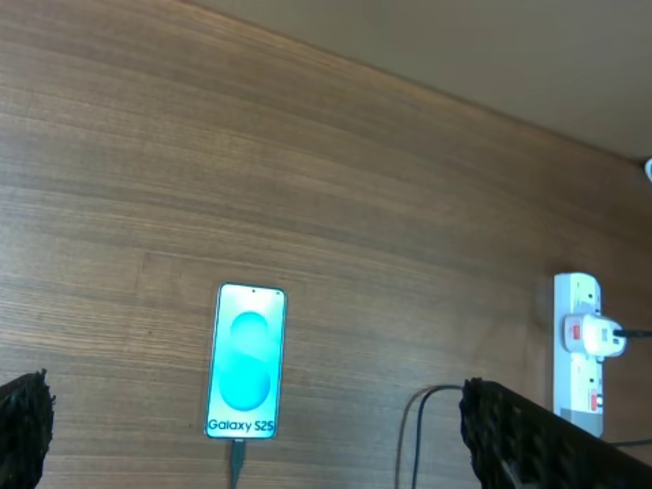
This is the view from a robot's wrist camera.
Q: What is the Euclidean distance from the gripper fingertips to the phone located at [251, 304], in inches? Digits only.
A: 13.7
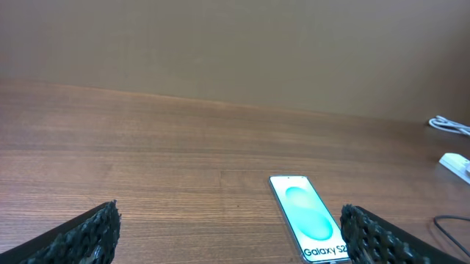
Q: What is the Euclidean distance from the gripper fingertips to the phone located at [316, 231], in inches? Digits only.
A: 10.0
